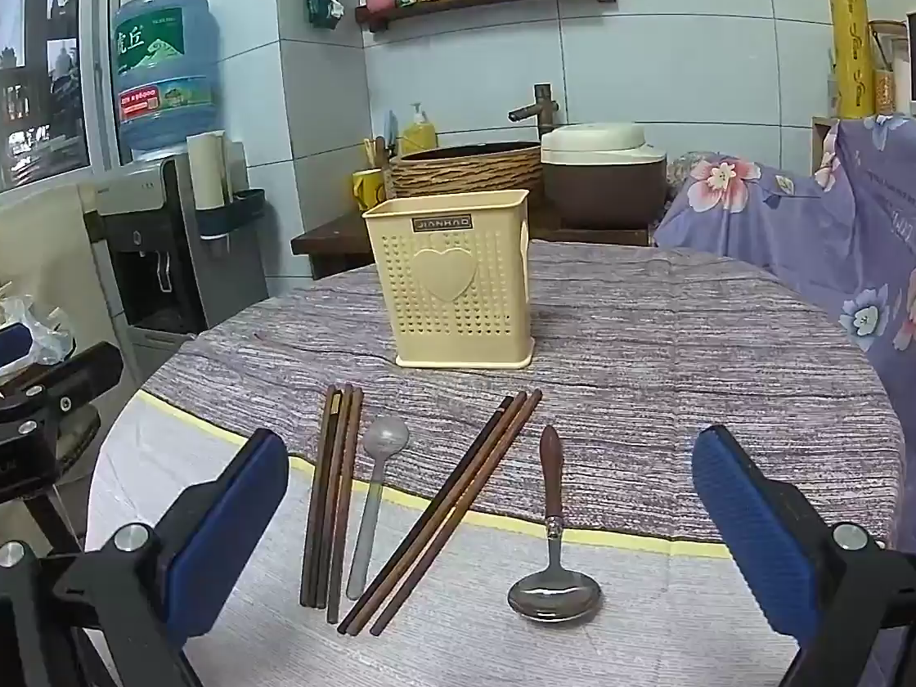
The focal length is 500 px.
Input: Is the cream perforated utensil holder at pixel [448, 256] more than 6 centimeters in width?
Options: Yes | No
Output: Yes
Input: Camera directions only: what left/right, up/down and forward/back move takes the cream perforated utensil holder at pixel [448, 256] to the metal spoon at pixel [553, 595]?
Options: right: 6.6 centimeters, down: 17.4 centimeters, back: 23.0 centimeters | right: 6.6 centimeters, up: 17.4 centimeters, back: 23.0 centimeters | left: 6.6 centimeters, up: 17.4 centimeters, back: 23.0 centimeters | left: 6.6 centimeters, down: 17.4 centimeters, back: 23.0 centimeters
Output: right: 6.6 centimeters, down: 17.4 centimeters, back: 23.0 centimeters
